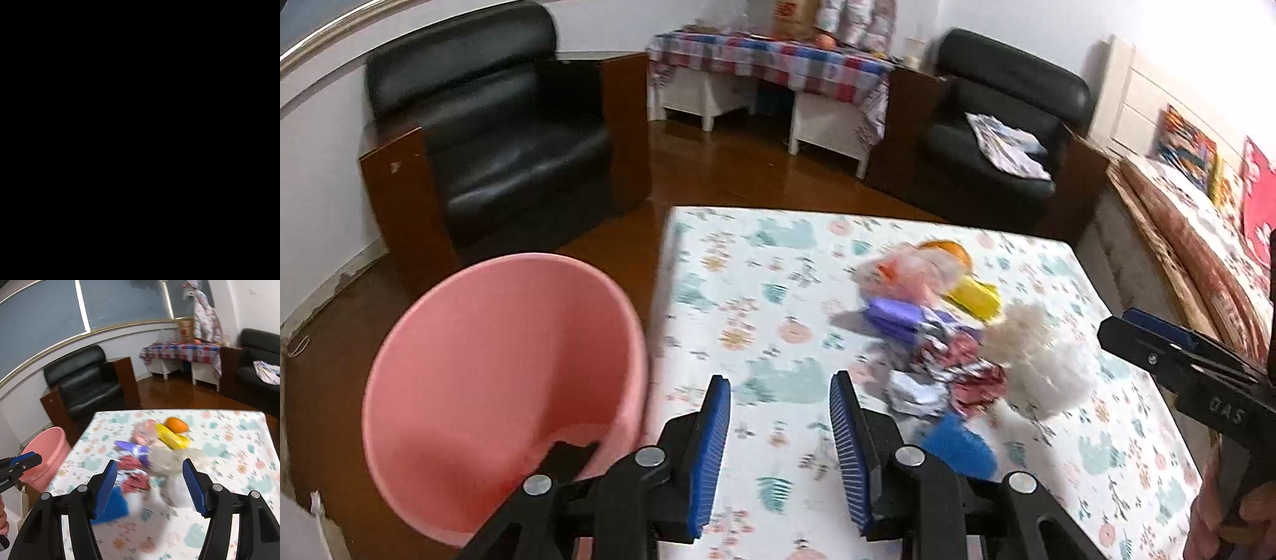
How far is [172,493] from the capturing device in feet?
0.55

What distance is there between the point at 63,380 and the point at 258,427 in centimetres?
166.6

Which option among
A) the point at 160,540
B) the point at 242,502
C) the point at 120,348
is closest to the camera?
the point at 242,502

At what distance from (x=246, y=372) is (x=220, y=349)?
334 mm

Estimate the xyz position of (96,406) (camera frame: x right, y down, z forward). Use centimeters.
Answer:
(-38.4, -11.8, 116.8)

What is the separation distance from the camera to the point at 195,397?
1356 mm

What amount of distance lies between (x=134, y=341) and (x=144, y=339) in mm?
190

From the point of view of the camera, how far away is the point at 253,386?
838mm

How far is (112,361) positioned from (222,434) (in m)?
1.18

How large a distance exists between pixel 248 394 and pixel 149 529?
1331 mm

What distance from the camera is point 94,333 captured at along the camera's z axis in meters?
1.45

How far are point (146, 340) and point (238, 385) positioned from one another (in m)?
1.58

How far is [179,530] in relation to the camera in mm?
138

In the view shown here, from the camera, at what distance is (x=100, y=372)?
4.886 ft

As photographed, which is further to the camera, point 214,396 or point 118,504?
point 214,396

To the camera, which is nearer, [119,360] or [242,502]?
[242,502]

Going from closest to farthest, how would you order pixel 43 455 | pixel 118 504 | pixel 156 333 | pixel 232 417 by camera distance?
pixel 118 504 < pixel 232 417 < pixel 43 455 < pixel 156 333

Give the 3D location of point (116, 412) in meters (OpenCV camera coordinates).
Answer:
(-0.072, -0.024, 0.424)

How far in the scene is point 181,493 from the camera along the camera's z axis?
0.16 m

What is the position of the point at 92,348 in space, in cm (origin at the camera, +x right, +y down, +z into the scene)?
(-61.4, -89.3, 146.1)

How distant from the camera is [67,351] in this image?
4.514 ft

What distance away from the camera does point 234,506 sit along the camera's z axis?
0.05 meters
